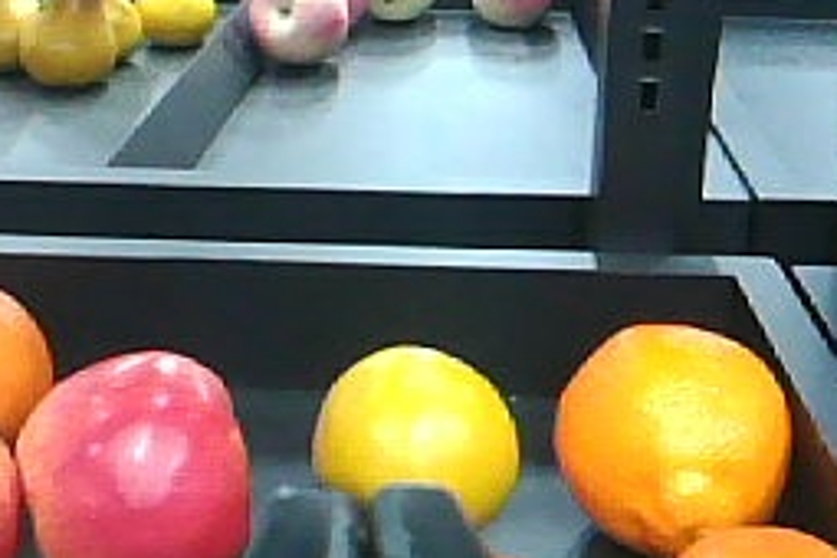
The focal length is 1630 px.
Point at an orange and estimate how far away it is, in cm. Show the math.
Location: (674, 434)
Opposite edges: (556, 441), (789, 441)
Size in the image = 789 - 556 = 233 px
True size: about 9.3 cm
Distance from the camera = focal length * true size / size in the image = 1630 * 9.3 / 233 = 65.1 cm
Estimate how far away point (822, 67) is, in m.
1.40
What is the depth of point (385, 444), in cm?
63.9
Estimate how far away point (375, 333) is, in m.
0.81
